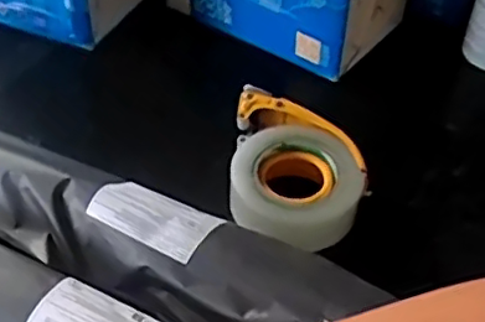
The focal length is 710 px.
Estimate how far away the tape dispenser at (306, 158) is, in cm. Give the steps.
Opposite edges: (236, 145), (364, 194)
Physical span ≈ 13.5 cm
Apparent span = √((364 − 236)² + (194 − 145)²) = 137 px
Distance from the camera = focal length × physical span / apparent span = 710 × 13.5 / 137 = 70.0 cm
